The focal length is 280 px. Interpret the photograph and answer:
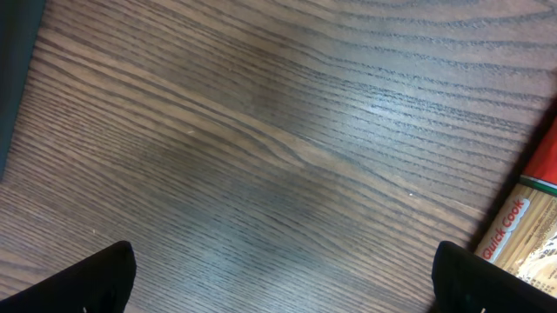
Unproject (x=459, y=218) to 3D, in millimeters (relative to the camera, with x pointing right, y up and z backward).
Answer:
(115, -39, -179)

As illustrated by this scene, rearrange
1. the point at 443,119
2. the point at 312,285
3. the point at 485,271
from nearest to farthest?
1. the point at 485,271
2. the point at 443,119
3. the point at 312,285

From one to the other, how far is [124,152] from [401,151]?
0.592ft

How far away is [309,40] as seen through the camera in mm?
169

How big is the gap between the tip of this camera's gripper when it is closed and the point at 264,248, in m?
0.10

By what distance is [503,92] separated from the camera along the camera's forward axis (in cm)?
16.6

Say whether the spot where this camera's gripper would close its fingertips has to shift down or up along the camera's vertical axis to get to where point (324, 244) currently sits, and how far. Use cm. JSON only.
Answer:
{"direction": "down", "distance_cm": 2.5}

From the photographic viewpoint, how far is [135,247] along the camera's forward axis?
0.651 feet

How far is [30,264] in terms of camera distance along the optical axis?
0.679 feet

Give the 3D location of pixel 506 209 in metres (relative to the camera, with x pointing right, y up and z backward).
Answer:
(0.133, -0.030, -0.164)

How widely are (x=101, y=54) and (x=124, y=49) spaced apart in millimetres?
16

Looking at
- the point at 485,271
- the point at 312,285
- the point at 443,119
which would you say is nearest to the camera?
the point at 485,271

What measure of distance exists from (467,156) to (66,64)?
0.858 ft

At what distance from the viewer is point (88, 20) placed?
177 millimetres

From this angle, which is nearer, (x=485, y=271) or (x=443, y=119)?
(x=485, y=271)

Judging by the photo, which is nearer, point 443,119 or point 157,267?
point 443,119

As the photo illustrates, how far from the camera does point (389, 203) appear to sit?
180mm

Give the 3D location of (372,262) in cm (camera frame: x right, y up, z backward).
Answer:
(6.2, -7.0, -18.7)

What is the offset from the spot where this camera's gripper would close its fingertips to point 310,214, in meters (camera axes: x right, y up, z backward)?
(0.021, -0.004, -0.090)

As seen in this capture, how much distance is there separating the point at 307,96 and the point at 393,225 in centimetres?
10.0

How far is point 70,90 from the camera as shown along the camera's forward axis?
0.604 feet

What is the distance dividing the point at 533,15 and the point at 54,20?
0.29 m

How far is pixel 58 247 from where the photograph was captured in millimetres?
203

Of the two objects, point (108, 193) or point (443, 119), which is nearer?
point (443, 119)

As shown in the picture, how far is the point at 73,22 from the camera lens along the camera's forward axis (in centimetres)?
17.7

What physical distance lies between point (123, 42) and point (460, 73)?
0.682ft

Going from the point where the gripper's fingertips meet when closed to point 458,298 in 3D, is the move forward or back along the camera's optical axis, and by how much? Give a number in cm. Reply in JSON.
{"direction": "back", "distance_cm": 1.9}
